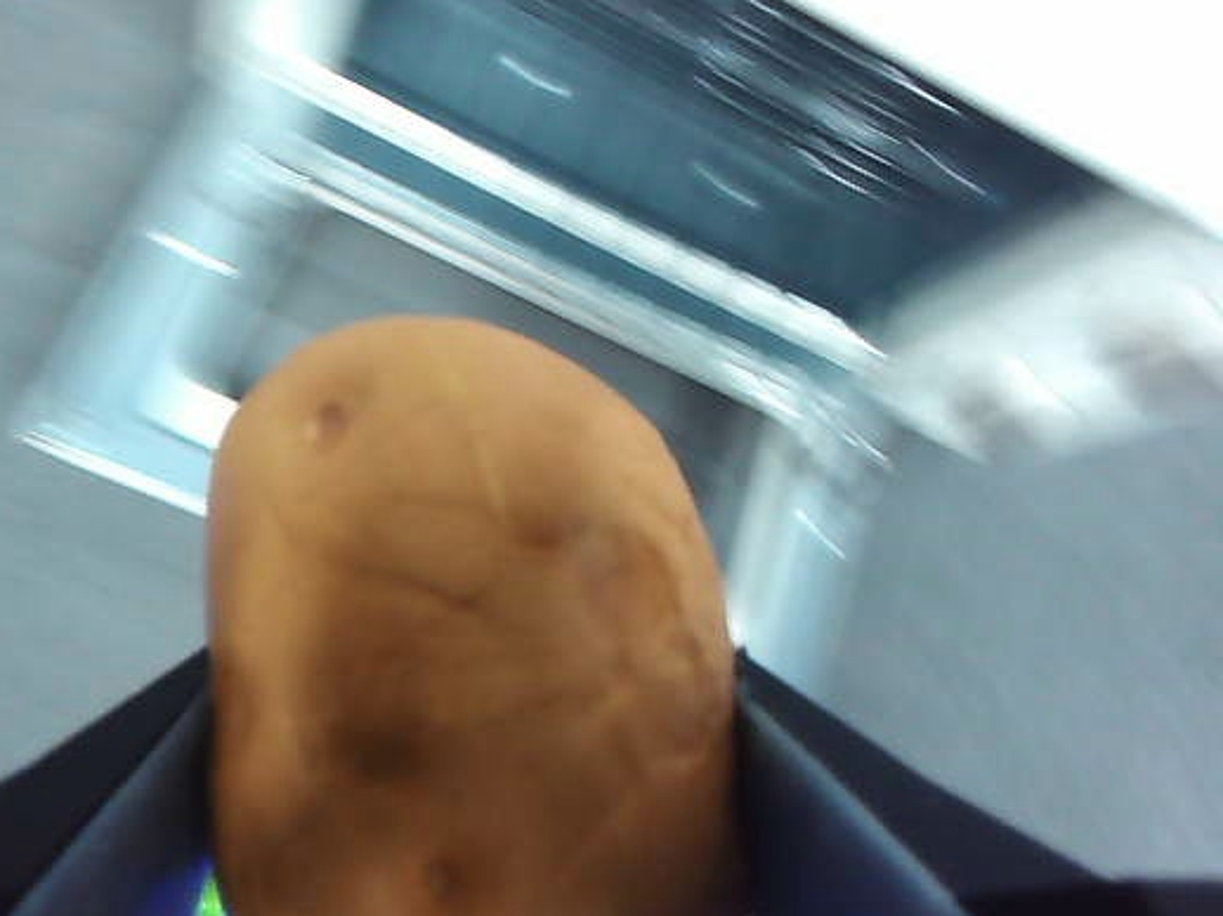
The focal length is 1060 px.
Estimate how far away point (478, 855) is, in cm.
8.7
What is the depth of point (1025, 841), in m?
0.088
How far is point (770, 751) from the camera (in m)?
0.109
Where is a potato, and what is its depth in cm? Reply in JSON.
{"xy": [475, 657], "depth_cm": 9.3}
